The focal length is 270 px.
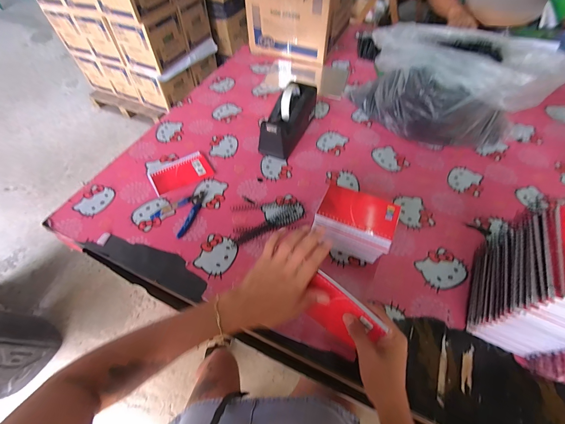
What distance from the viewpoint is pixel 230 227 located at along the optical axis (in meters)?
0.557

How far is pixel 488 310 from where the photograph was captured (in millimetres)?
405

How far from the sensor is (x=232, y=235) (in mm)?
548

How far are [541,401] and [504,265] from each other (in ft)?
0.643

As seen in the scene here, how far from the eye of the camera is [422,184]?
2.038ft

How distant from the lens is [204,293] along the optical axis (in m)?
0.476

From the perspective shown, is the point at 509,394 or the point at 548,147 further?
the point at 548,147

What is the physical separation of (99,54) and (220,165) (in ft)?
6.926

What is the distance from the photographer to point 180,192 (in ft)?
2.002

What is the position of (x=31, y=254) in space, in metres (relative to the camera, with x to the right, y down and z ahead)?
(-1.419, 0.242, 1.551)

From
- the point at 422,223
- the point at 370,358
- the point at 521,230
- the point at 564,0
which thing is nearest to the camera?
the point at 370,358

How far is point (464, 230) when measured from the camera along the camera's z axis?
548 mm

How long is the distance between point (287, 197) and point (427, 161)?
35.9 centimetres

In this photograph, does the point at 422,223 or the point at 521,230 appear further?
the point at 422,223

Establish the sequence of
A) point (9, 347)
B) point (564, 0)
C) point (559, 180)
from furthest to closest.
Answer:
point (9, 347) → point (564, 0) → point (559, 180)

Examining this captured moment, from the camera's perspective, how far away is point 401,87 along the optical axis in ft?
2.097

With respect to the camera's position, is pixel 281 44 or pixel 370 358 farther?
pixel 281 44

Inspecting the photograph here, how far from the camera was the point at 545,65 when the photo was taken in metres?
0.595

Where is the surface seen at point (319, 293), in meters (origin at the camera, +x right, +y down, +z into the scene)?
(0.051, 0.114, 0.384)

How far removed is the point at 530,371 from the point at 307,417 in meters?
0.377

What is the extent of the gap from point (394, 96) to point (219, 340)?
45.10 inches

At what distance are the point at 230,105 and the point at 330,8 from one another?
0.425 metres

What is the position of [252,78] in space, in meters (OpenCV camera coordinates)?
(-0.100, -0.443, 0.910)
